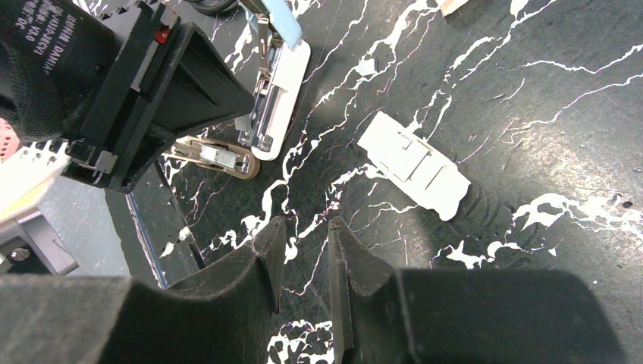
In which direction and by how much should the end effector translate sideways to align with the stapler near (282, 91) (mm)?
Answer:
23 to the left
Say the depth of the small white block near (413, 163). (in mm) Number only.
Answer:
214
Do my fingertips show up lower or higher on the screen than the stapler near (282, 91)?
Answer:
lower
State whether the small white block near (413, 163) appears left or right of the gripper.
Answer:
right
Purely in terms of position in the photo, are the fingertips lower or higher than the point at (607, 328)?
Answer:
higher
